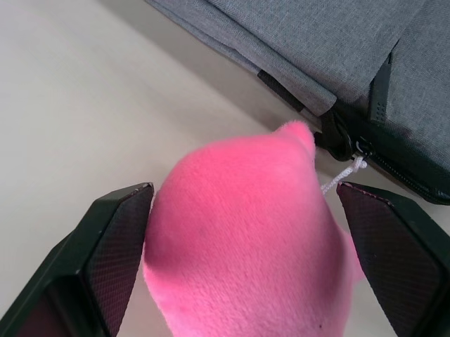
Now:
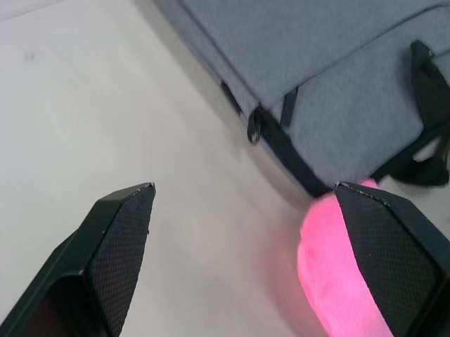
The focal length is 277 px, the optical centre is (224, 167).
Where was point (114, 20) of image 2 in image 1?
[49, 14]
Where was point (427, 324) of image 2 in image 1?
on the gripper
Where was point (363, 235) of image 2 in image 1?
on the gripper
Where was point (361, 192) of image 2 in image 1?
on the gripper
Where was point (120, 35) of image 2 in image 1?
[66, 34]
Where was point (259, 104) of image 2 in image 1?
moved
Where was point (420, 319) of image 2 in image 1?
on the gripper
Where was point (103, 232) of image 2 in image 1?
on the gripper
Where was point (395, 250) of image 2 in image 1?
on the gripper
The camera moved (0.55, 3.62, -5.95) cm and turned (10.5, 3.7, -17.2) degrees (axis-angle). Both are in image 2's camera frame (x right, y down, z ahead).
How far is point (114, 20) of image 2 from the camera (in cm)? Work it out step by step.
Same point in image 1: (49, 14)
Lens distortion: small
With the camera's turn undone = (49, 14) rotated by (-10.5, -3.7, 17.2) degrees = (85, 27)
Parallax in x = 85 - 114 = -29 px
Pixels from centre = 85 - 224 = -139 px
Depth = (focal length · move right - pixels from centre · move ahead) / parallax = (277 · 0.55 - (-139) · (-5.95)) / (-29) = (152.35 - 827.05) / (-29) = -674.7 / (-29) = 23.3 cm
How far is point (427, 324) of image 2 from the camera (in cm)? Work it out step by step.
Same point in image 1: it moves with the camera, so can't triangulate
Depth by eye ≈ 6.0 cm
